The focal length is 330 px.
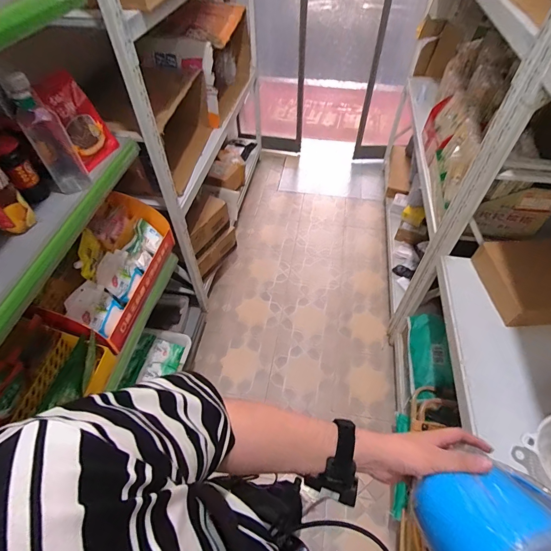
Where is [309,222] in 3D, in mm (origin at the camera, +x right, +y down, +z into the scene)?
(206, -320, 2032)

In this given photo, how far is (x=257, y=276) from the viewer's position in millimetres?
1785

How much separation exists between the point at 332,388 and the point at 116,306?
3.050 ft

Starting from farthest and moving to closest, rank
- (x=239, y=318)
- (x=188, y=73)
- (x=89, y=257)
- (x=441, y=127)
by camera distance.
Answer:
(x=239, y=318)
(x=441, y=127)
(x=188, y=73)
(x=89, y=257)

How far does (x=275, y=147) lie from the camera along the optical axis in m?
2.409

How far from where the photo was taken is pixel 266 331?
5.313ft

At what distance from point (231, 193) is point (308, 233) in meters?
0.505

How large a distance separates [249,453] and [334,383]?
3.731 ft

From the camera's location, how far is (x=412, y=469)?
397 mm

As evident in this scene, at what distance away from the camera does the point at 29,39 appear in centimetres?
59.9

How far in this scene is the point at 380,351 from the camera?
1.514m

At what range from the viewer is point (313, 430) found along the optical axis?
0.406m

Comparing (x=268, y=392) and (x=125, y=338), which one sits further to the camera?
(x=268, y=392)

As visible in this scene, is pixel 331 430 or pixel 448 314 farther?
pixel 448 314

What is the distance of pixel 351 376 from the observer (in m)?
1.464

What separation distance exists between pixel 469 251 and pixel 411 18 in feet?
6.184

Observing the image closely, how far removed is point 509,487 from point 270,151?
7.751 ft

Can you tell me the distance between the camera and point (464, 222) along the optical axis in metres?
0.978

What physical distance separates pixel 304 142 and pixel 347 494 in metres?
2.386

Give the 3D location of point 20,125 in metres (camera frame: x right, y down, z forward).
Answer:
(-0.510, -0.299, 0.668)

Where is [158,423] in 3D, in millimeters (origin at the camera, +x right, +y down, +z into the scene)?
(-97, 122, 276)

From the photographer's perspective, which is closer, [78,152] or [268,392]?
[78,152]

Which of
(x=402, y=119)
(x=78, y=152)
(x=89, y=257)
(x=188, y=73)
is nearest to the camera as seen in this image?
(x=78, y=152)
